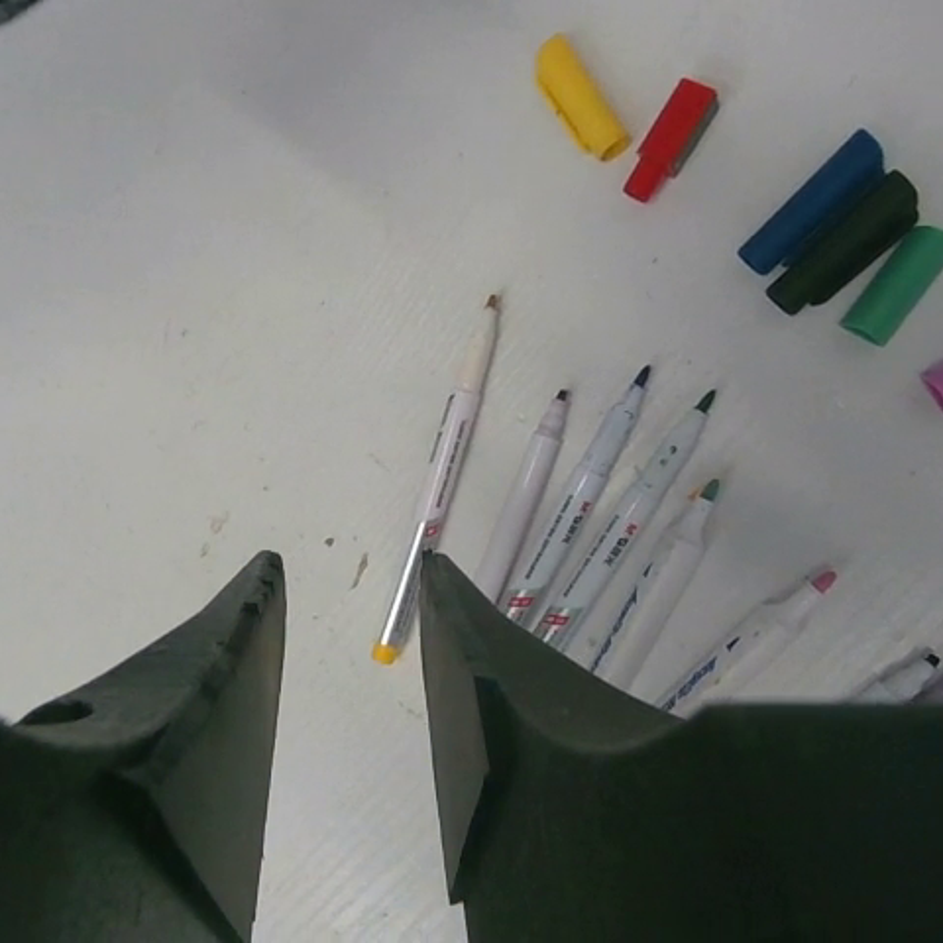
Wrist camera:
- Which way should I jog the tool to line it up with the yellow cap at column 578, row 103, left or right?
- right
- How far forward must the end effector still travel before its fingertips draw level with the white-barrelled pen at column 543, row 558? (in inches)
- 2.1 inches
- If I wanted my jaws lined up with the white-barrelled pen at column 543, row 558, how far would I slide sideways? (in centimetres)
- right: 6.0 centimetres
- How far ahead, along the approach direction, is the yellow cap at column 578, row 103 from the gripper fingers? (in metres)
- 0.158 metres
